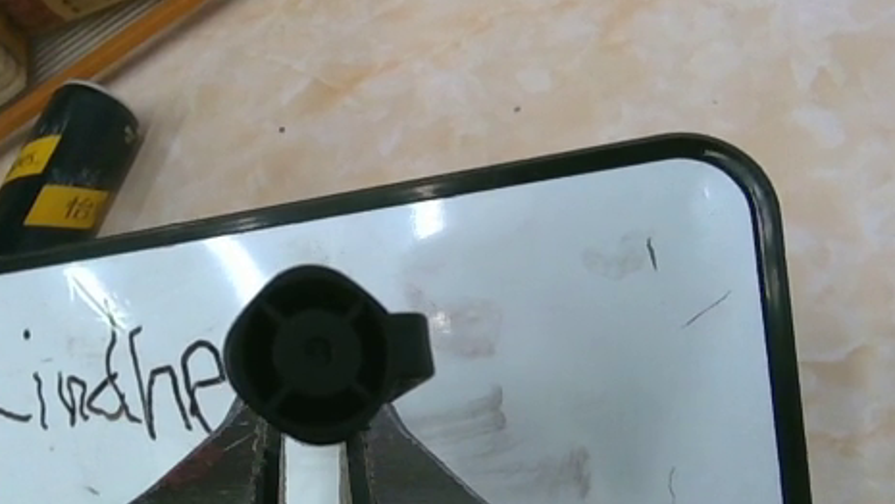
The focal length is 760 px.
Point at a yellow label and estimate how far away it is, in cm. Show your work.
Pixel: (64, 206)
Endpoints: (32, 204), (103, 210)
Span in the image = √((103 − 32)² + (210 − 204)²) = 71 px
Real span ≈ 4.2 cm
Distance = focal length × real span / span in the image = 760 × 4.2 / 71 = 45.0 cm
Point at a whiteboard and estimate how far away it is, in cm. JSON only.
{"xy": [613, 370], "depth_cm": 18.4}
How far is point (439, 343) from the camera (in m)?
0.198
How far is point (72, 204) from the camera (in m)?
0.439
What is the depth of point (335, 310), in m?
0.082
